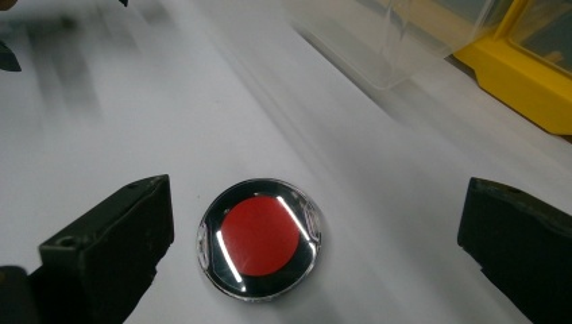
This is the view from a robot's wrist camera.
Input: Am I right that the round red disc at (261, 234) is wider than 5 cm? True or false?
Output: False
